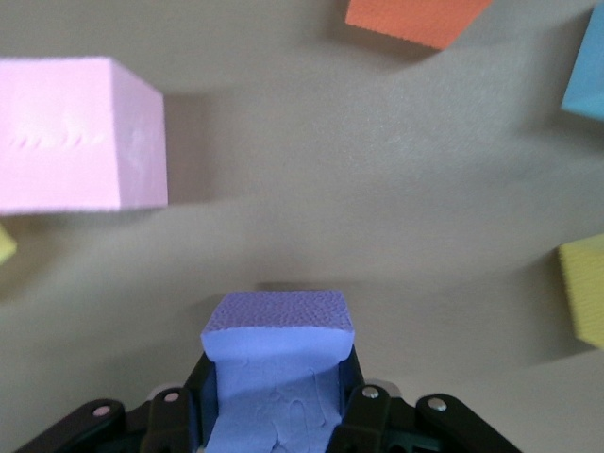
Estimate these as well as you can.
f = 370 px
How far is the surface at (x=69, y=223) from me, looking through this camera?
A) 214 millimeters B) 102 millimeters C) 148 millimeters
A
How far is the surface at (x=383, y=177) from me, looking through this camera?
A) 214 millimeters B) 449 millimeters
A
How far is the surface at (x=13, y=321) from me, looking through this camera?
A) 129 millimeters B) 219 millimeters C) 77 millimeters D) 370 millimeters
B
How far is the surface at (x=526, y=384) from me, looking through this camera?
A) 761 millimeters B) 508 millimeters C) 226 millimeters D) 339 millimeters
C
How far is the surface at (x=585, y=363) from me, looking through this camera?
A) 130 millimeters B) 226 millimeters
B
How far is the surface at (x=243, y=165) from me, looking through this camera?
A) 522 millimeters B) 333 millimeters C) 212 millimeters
C
